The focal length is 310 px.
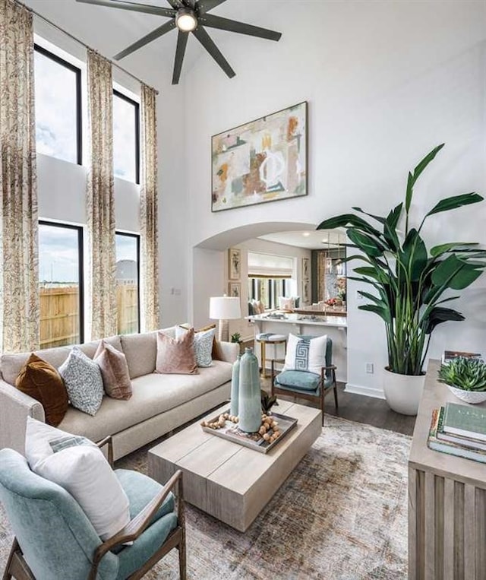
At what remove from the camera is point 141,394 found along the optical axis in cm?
283

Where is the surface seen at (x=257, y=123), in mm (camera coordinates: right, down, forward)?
(225, -2658, 4875)

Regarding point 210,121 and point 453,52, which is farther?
point 210,121

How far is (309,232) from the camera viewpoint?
7.76 meters

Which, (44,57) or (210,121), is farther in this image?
(210,121)

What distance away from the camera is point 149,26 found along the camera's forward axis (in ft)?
15.3

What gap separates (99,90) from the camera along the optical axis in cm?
418

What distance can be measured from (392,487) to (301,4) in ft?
19.8

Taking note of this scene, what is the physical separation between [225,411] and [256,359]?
68 cm

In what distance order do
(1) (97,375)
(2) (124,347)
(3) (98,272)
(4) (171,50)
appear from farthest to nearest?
(4) (171,50), (3) (98,272), (2) (124,347), (1) (97,375)

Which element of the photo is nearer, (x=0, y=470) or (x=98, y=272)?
(x=0, y=470)

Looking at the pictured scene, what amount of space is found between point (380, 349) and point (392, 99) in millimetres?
3174

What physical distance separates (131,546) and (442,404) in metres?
1.63

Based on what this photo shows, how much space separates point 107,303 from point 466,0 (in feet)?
18.5

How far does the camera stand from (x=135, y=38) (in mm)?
4676

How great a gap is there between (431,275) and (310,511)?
245 cm

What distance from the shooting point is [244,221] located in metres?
5.05

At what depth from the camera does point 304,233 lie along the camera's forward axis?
26.0ft

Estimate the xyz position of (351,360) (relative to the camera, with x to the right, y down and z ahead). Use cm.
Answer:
(150, 97, 420)

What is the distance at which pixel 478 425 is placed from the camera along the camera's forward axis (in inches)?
51.0

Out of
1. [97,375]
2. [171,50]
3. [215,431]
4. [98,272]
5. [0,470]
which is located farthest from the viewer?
[171,50]

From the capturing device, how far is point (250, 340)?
788cm

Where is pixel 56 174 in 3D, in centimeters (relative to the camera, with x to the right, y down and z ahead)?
(-232, -144, 380)
